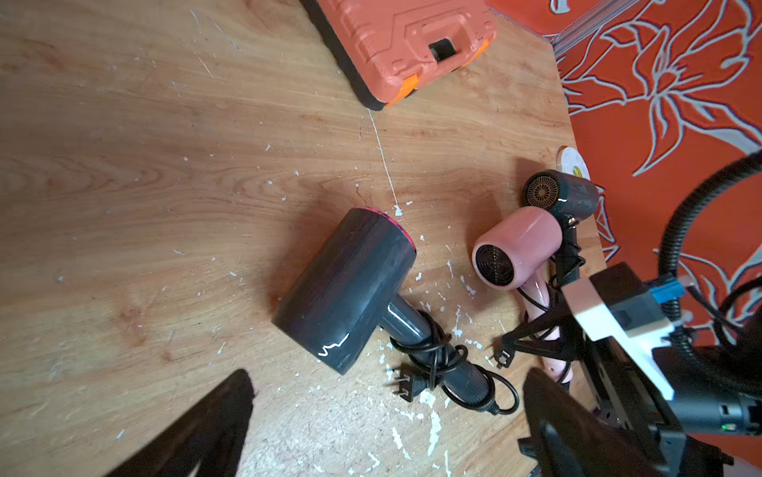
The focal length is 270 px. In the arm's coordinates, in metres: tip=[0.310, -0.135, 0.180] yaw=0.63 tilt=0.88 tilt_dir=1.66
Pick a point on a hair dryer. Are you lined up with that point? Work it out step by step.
Hair dryer: pixel (351, 285)
Where the gripper would land if lowered straight down: (305, 346)
Error right in the picture ≈ 0.030 m
Error up in the picture ≈ 0.039 m
Picture right, in the arm's axes = (cos(yaw), sin(yaw)) = (cos(0.63), sin(0.63)) = (0.808, 0.589)
Picture up, in the arm's axes = (-sin(yaw), cos(yaw)) = (-0.589, 0.808)
Move = error right × picture right + error up × picture up = 0.030 × (0.808, 0.589) + 0.039 × (-0.589, 0.808) = (0.001, 0.049) m
New position = tip + move = (0.310, -0.135) + (0.001, 0.049) = (0.311, -0.086) m
Distance to move = √(0.001² + 0.049²) = 0.049 m
Lined up (within 0.02 m)? 0.049 ≥ 0.02, so no
